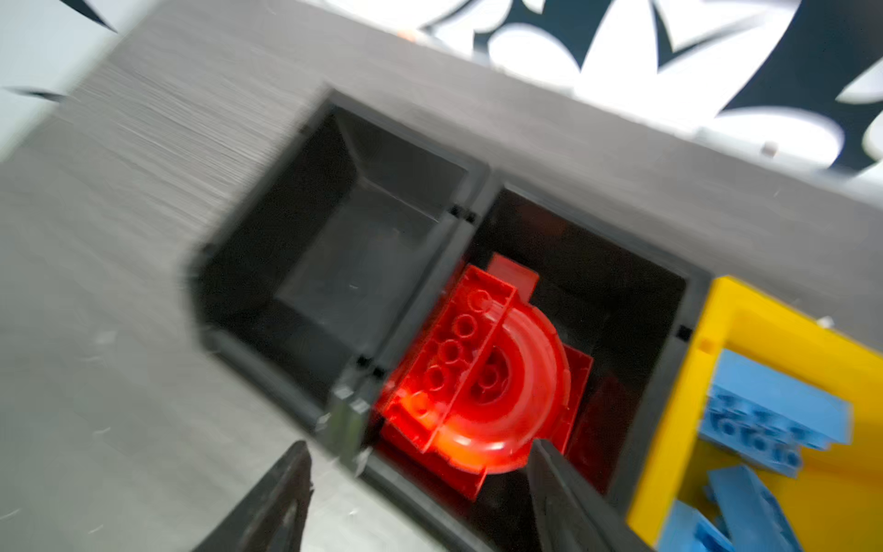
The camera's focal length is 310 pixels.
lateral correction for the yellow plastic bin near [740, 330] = right
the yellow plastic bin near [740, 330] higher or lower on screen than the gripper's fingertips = higher
